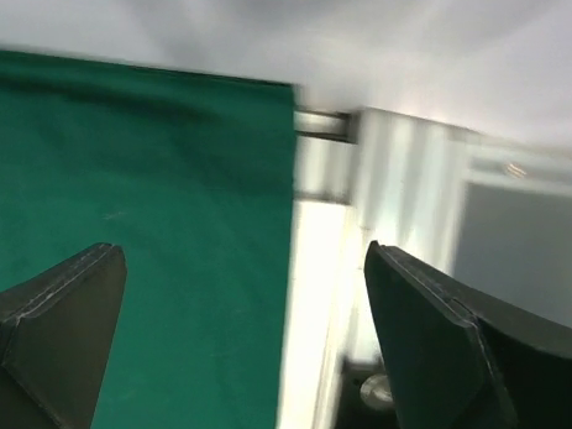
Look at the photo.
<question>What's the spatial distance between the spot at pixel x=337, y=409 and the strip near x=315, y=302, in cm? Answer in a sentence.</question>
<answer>Measured in 3D, the distance from the spot at pixel x=337, y=409 to the strip near x=315, y=302 is 9.2 centimeters.</answer>
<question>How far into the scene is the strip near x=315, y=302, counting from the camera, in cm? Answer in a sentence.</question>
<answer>The strip near x=315, y=302 appears at a camera distance of 38.1 centimeters.</answer>
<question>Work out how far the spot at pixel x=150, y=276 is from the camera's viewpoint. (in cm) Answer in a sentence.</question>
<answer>Measured from the camera, the spot at pixel x=150, y=276 is 34.3 centimeters away.</answer>
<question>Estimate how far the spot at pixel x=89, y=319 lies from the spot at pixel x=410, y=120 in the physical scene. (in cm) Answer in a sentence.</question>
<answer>The distance from the spot at pixel x=410, y=120 to the spot at pixel x=89, y=319 is 31.5 centimeters.</answer>
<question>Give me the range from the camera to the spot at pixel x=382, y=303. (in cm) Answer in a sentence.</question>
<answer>From the look of it, the spot at pixel x=382, y=303 is 13.8 centimeters from the camera.</answer>
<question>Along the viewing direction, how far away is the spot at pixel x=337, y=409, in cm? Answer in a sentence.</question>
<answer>The picture puts the spot at pixel x=337, y=409 at a depth of 39.9 centimeters.</answer>
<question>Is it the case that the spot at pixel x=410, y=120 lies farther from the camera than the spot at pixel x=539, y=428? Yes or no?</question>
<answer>Yes.</answer>
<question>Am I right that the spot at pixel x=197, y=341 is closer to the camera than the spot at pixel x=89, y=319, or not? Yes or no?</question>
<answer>No.</answer>
